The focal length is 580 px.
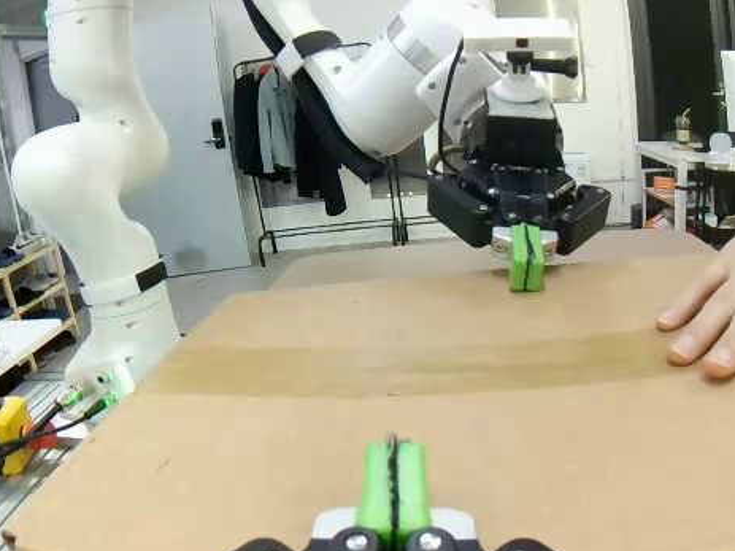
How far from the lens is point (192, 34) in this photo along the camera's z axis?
3.647 metres

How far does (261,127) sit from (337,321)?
377.4 cm

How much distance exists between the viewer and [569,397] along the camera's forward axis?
0.205m

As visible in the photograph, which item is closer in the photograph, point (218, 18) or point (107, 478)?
point (107, 478)

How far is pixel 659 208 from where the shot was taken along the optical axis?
3.055m

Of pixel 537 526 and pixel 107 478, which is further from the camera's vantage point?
pixel 107 478

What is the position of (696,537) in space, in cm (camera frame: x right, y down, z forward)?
(8.8, 6.8, 12.2)

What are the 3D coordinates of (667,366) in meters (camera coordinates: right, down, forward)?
(0.127, 0.036, 0.214)

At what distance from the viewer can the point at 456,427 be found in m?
0.194

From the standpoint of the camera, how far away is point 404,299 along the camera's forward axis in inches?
12.90

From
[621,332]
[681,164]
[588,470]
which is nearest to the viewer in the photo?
[588,470]

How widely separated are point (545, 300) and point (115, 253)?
52.6cm

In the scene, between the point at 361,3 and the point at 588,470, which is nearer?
the point at 588,470

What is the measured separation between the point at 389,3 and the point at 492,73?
3.728 metres

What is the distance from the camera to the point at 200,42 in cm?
365.7

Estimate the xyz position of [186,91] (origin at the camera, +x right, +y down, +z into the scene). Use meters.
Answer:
(-1.278, -1.326, 3.763)

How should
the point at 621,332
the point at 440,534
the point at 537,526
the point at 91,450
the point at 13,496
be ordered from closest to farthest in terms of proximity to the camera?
the point at 440,534 < the point at 537,526 < the point at 91,450 < the point at 621,332 < the point at 13,496

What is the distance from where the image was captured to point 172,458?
0.185 m

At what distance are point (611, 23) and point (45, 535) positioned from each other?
14.262 feet

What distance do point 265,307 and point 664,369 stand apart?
22.8cm

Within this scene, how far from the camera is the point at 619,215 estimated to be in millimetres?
3975

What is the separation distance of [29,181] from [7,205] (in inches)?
124.06

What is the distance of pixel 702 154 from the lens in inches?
100.46
